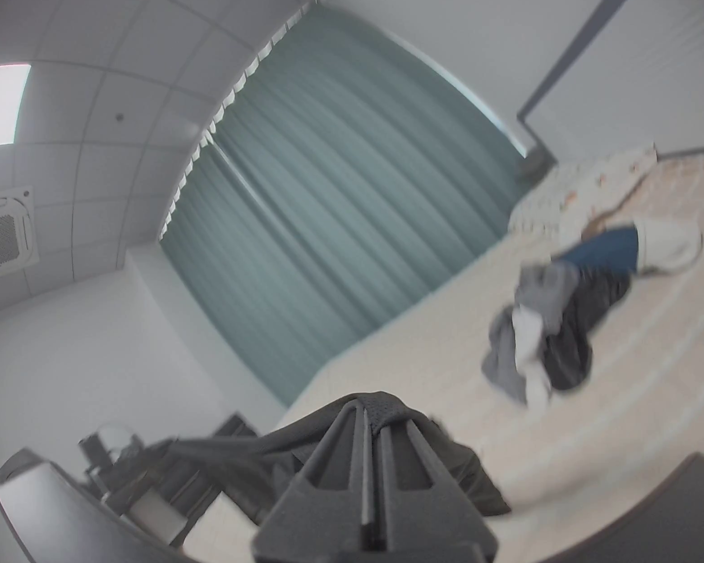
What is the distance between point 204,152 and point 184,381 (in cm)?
248.4

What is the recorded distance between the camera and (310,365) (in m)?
2.256

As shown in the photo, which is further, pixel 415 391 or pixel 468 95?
pixel 468 95

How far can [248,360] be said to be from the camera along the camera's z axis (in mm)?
2562

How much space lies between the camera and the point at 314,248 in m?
1.864

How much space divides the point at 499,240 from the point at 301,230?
1.480m

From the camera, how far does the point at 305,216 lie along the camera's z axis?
1816 millimetres

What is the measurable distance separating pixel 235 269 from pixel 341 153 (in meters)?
1.505

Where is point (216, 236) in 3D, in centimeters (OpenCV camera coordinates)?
(-140.0, -45.4, 221.3)

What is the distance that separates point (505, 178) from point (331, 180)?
1225 mm

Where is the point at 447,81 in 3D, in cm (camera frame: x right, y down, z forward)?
(63.4, -136.9, 120.7)

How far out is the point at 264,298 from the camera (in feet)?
7.230

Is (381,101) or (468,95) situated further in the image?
(381,101)

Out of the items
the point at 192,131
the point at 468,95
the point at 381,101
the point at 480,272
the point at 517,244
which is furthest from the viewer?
the point at 192,131

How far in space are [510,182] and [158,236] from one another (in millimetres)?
3869

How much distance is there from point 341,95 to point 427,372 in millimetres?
1865

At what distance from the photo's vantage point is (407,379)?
2.213 ft

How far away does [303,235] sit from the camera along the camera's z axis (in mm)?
1867

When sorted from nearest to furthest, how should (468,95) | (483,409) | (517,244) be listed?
(483,409), (517,244), (468,95)

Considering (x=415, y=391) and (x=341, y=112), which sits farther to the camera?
(x=341, y=112)

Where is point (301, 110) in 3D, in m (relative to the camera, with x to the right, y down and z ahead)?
(-0.419, -1.345, 1.581)

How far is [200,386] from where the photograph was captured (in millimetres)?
2273

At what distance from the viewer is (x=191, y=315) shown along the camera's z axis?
247.7 centimetres
